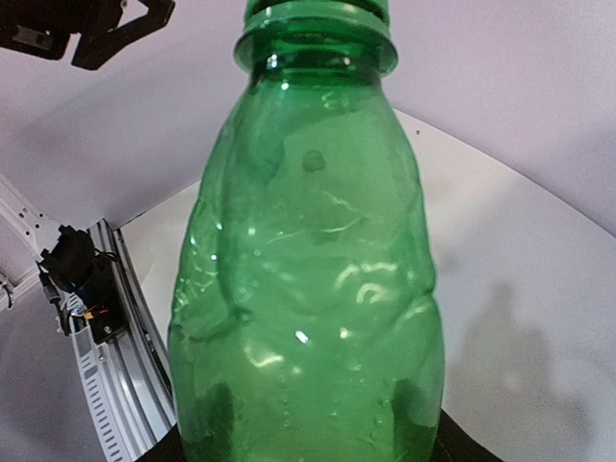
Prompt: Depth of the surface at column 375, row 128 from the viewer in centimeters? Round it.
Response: I'd estimate 6 cm.

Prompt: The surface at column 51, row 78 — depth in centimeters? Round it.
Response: Depth: 42 cm.

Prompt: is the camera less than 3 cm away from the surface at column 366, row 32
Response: Nope.

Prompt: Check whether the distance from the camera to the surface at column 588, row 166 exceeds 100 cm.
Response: Nope.

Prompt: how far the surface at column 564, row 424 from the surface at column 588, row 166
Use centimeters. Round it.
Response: About 43 cm.

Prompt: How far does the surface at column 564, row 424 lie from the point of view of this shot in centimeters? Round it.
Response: About 27 cm.

